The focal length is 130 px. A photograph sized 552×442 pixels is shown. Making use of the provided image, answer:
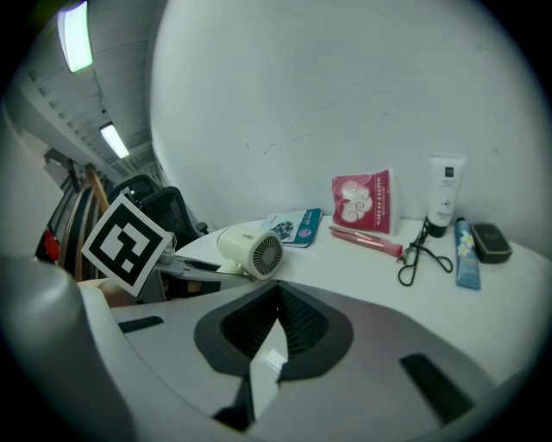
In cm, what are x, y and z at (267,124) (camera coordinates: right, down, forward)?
(-2.0, -21.1, 25.7)

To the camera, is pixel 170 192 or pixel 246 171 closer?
pixel 246 171

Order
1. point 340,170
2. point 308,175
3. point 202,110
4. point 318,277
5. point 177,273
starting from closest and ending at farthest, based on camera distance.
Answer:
point 177,273 < point 318,277 < point 340,170 < point 308,175 < point 202,110

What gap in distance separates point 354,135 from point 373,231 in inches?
6.28

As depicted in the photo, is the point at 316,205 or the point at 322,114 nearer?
the point at 322,114

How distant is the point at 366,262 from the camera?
0.15 meters

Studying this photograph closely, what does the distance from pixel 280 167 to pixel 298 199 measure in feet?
0.30

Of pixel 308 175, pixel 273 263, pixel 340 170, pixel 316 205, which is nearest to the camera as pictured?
pixel 273 263

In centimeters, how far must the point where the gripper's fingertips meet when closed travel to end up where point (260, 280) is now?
8.5

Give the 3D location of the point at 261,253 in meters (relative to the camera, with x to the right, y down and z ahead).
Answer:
(-0.021, 0.049, 0.177)

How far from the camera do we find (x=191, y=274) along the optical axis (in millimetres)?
116

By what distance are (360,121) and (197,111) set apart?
0.57 metres

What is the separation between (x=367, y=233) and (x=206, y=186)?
2.574 ft

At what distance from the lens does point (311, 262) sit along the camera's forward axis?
0.19 m

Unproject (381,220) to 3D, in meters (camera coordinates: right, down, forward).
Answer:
(0.164, 0.004, 0.172)

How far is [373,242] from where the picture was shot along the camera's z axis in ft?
0.55

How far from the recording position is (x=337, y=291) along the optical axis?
13.8cm

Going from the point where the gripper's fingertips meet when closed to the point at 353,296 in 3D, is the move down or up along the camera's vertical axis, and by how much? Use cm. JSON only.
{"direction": "down", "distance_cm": 3.8}

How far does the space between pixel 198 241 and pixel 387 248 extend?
51.9cm

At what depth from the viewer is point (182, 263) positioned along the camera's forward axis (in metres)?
0.13

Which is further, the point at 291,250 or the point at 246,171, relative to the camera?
the point at 246,171

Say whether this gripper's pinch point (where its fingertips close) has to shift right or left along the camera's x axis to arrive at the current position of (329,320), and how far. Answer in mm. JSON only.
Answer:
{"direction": "right", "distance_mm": 34}

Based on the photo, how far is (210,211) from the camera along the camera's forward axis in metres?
0.91

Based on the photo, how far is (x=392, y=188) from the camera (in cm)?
16.1

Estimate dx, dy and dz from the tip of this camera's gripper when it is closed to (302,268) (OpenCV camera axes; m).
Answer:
(0.046, 0.025, 0.083)

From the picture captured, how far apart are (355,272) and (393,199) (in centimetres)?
12.7

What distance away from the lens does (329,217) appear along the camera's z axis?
0.876ft
